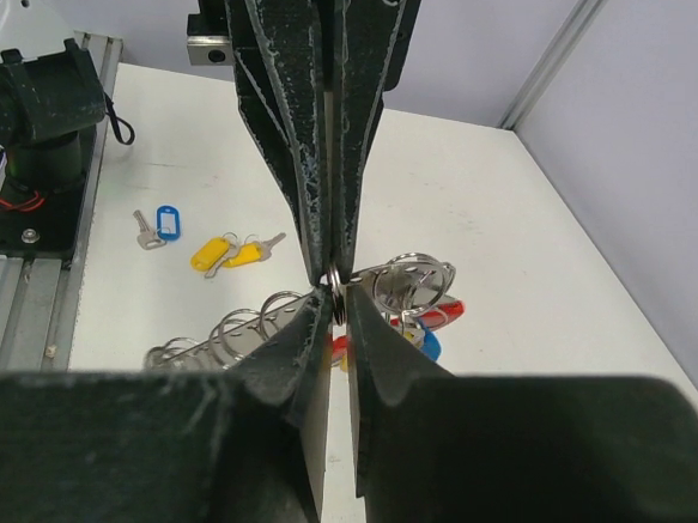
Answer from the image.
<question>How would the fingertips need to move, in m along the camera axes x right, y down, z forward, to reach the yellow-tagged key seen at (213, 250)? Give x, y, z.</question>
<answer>(-0.131, -0.006, 0.322)</answer>
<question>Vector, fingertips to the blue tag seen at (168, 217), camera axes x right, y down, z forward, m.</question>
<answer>(-0.182, -0.040, 0.336)</answer>
